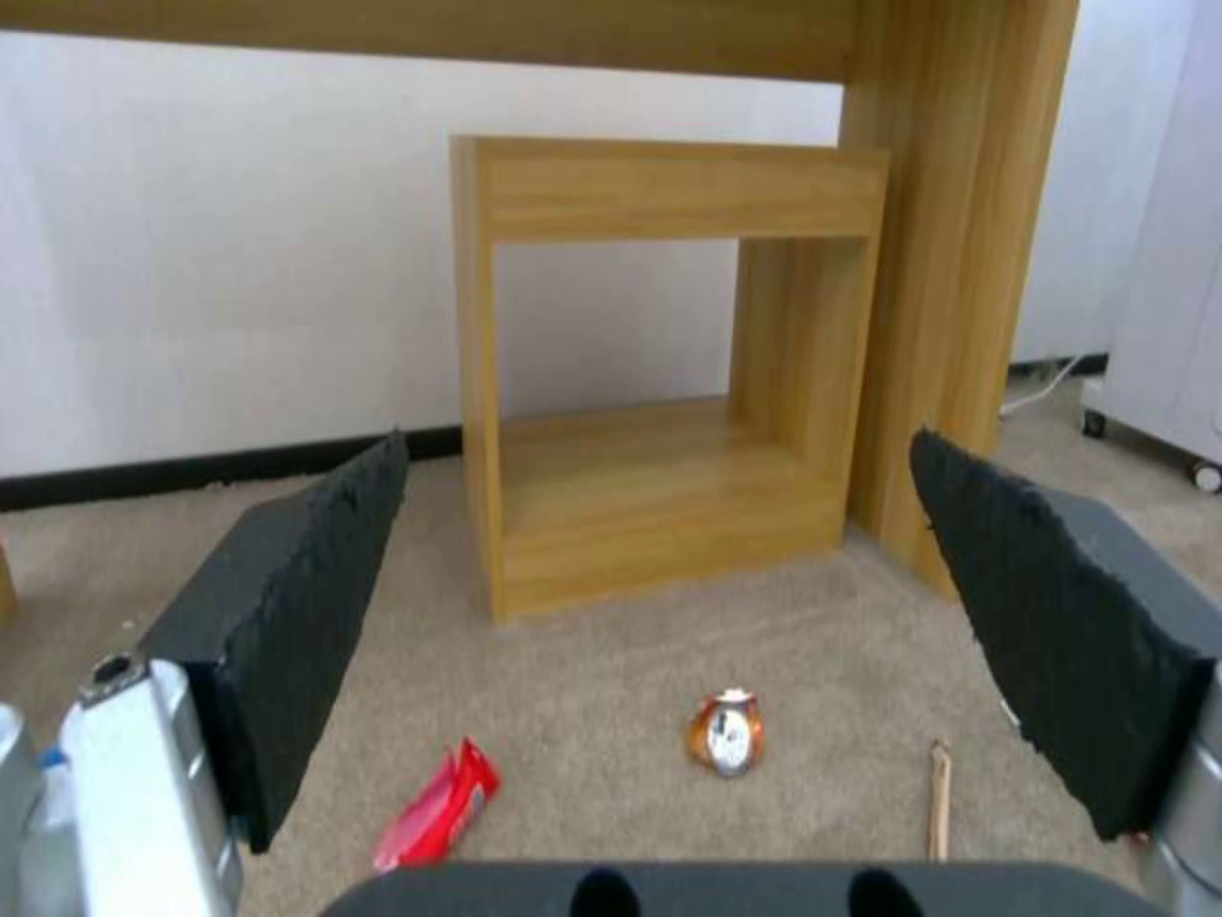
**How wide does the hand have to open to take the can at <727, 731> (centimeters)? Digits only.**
8.4

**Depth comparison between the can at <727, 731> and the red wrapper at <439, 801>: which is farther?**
can

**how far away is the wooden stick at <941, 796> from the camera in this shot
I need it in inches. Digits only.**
25.7

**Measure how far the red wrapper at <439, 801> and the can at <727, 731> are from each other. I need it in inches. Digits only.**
12.1

